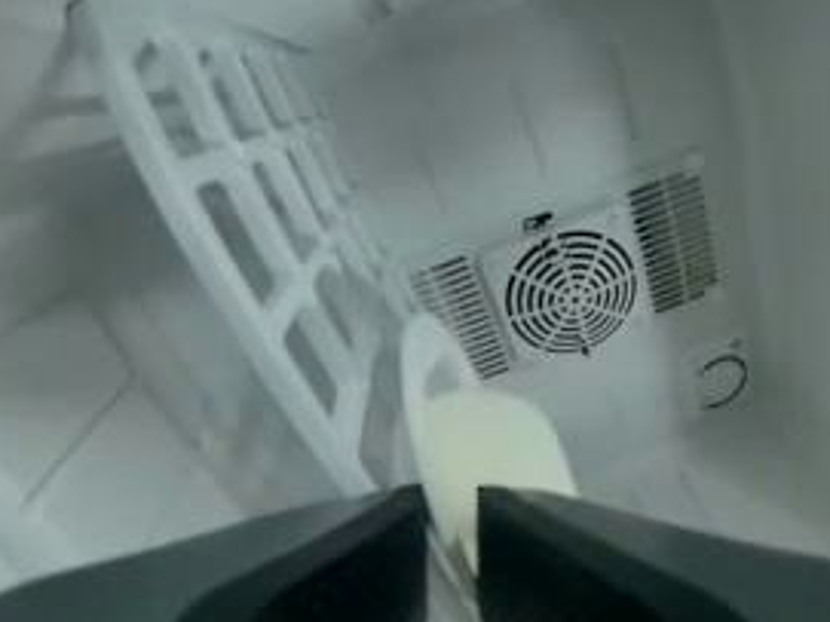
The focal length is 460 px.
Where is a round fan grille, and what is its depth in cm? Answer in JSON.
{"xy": [571, 289], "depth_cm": 26.4}
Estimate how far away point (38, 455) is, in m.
0.151
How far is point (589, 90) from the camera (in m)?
0.232
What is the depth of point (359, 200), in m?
0.209
